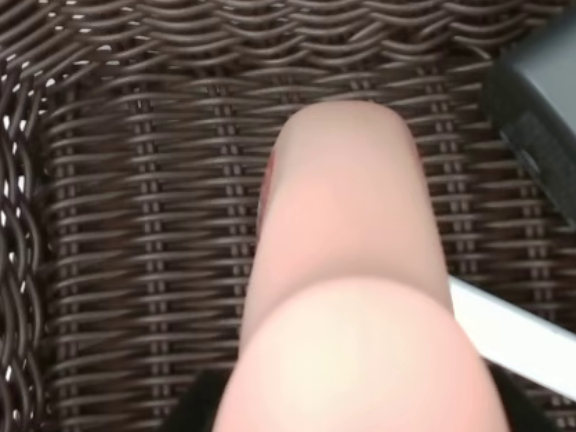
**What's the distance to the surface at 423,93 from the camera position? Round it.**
9 inches, roughly.

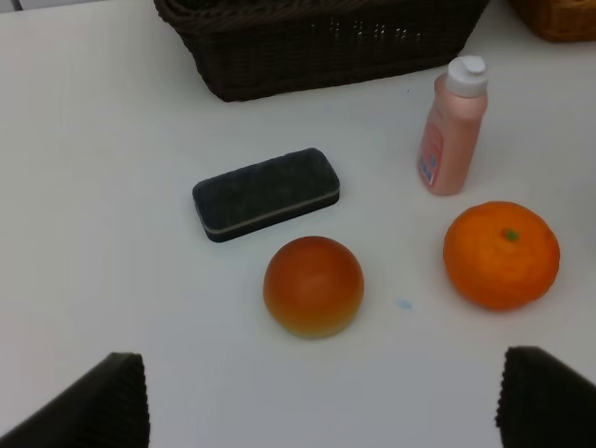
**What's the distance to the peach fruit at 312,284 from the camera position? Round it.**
13 inches, roughly.

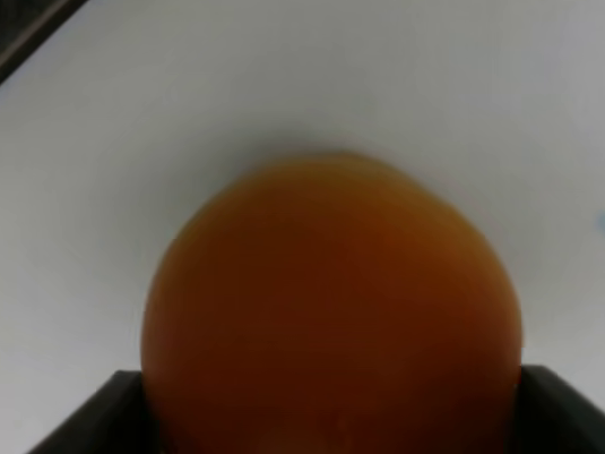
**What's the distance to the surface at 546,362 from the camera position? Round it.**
5 inches, roughly.

